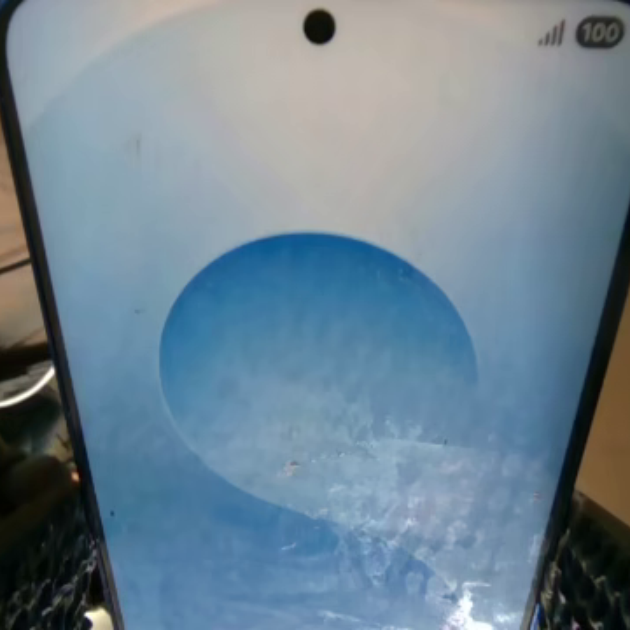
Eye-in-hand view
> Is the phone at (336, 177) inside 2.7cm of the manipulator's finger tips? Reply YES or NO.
NO
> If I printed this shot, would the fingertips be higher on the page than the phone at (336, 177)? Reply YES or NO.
NO
